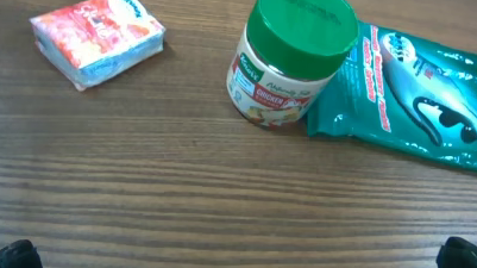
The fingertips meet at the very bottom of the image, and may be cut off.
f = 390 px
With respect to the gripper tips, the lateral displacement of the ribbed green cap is 3.7 centimeters right.
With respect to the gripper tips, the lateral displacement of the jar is 3.2 centimeters right.
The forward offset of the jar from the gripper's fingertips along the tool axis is 14.6 centimeters.
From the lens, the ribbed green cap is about 22.8 centimeters away.
